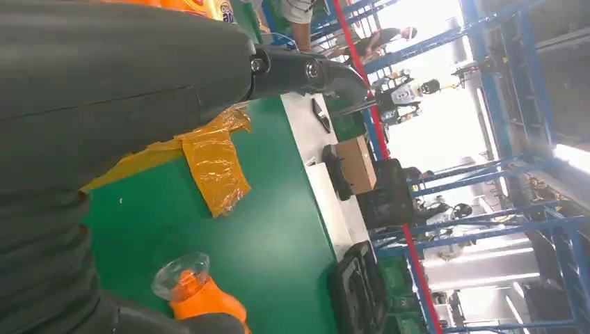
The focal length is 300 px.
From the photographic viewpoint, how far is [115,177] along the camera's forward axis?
30.3 cm

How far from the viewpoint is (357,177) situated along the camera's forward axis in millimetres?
1079

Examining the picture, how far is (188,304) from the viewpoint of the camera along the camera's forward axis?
10.97 inches

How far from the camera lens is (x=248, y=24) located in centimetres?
73.8

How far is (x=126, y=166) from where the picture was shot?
12.49 inches

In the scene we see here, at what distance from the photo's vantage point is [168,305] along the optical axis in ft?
1.016

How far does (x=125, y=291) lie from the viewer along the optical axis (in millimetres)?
275
